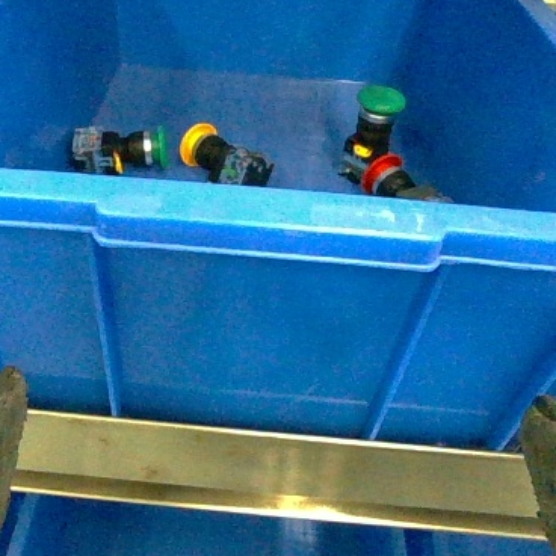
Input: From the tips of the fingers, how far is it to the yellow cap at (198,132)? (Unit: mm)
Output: 425 millimetres
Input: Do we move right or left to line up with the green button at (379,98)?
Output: Right
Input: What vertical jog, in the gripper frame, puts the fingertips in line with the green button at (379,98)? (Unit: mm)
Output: 61 millimetres down
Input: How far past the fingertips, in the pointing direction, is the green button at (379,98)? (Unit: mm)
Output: 426 millimetres
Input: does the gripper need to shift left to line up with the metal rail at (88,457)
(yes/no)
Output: Yes
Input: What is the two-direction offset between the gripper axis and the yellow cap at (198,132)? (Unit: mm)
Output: 24 millimetres left / 87 millimetres down
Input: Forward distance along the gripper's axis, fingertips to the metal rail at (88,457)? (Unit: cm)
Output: 14.6 centimetres
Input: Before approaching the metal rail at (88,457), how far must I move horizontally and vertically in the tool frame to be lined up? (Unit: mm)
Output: 76 millimetres left / 175 millimetres down
